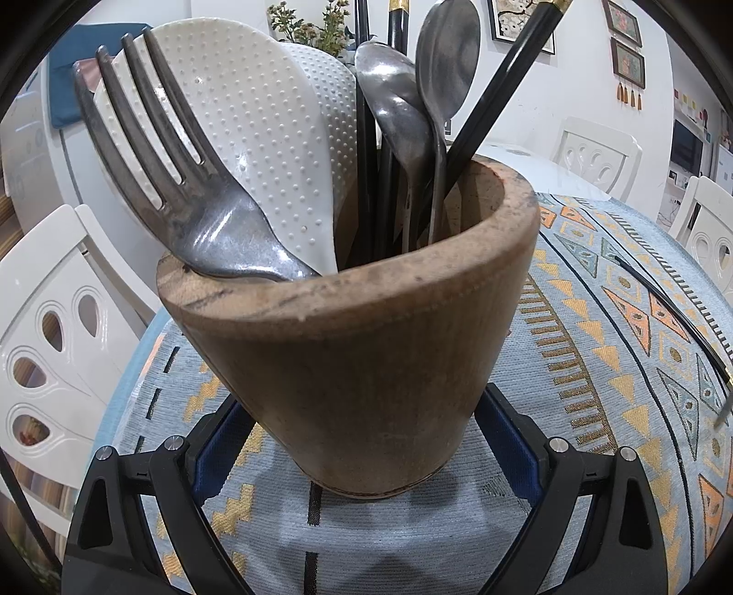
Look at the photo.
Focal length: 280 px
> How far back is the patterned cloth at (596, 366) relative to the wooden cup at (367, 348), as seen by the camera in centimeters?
10.4 cm
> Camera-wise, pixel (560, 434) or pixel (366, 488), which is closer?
pixel (366, 488)
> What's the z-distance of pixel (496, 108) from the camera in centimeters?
5.7 cm
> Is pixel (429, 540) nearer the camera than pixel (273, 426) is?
no
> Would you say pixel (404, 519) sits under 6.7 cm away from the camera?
no
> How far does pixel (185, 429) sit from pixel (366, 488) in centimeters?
12.2 cm
